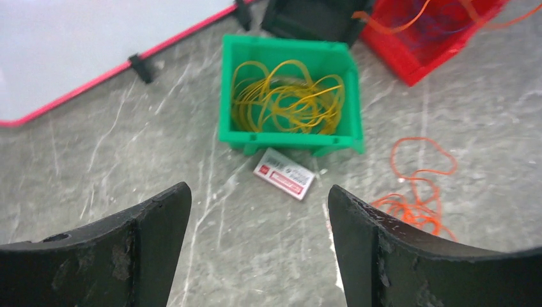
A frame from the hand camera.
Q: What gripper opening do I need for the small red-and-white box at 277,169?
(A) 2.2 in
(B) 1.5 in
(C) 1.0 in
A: B
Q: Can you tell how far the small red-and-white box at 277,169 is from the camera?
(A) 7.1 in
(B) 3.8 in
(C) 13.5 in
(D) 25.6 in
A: C
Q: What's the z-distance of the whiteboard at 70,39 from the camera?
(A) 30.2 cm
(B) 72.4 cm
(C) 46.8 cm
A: A
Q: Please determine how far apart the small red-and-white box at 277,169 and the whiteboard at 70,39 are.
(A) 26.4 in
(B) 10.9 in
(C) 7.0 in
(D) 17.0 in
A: B
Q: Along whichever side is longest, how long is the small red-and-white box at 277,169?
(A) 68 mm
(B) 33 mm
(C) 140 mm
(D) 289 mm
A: A
